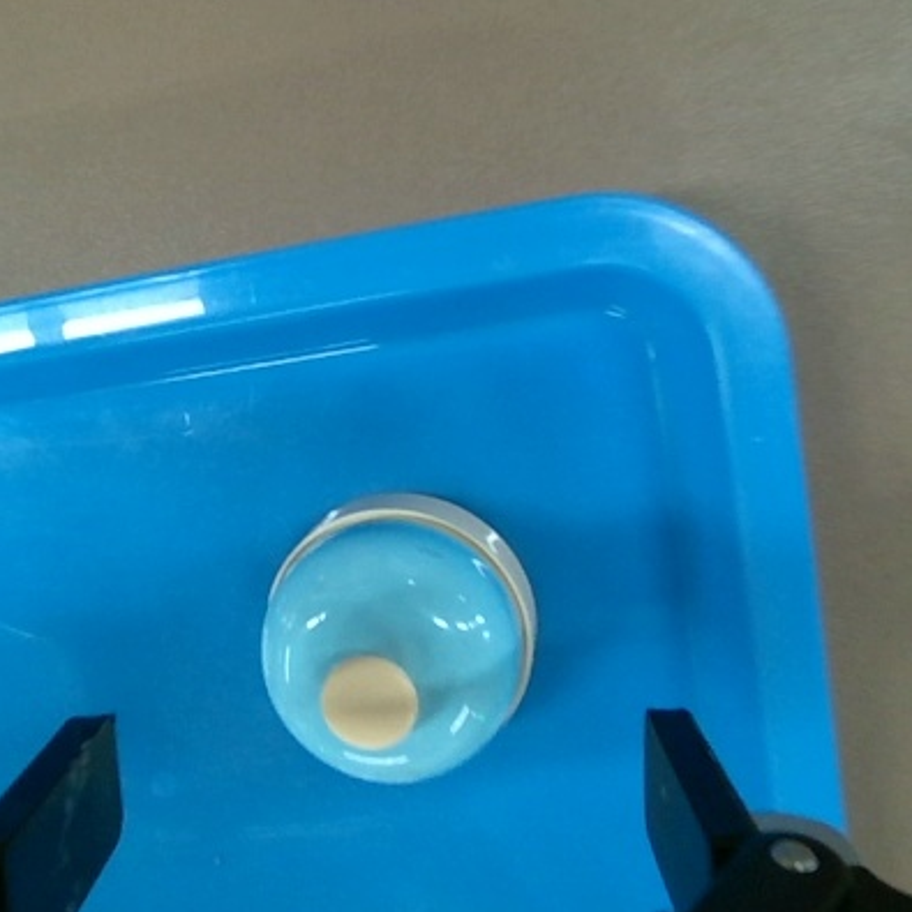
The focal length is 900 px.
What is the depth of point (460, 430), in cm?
21.3
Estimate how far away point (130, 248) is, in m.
0.221
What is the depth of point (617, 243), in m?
0.172
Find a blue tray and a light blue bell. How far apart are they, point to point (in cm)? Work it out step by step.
Blue tray: pixel (735, 423), depth ≈ 17.4 cm
Light blue bell: pixel (395, 640), depth ≈ 18.4 cm
Offset in the image plane ≈ 8.0 cm
Depth offset = 18.4 − 17.4 = 1.0 cm
Straight-line distance = √(offset in the image plane² + depth offset²) = √(8.0² + 1.0²) = 8.1 cm
